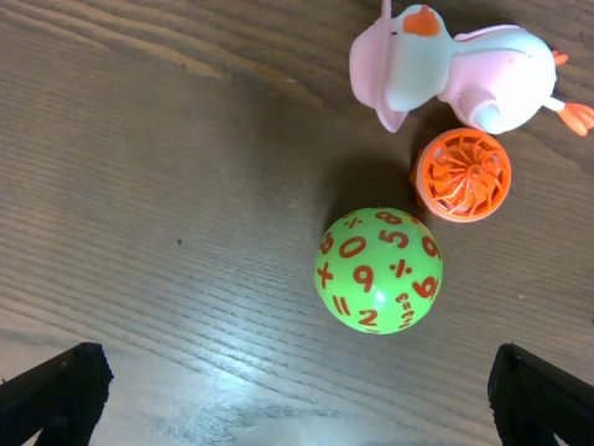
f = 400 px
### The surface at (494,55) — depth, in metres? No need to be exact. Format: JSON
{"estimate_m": 0.20}

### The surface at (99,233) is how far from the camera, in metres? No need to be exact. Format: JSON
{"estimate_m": 0.25}

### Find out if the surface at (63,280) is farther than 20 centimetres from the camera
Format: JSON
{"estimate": true}

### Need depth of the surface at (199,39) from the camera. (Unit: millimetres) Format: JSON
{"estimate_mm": 243}

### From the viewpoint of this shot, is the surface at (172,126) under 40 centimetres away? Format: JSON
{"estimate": true}

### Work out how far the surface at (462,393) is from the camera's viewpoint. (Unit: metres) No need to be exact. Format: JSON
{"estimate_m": 0.25}

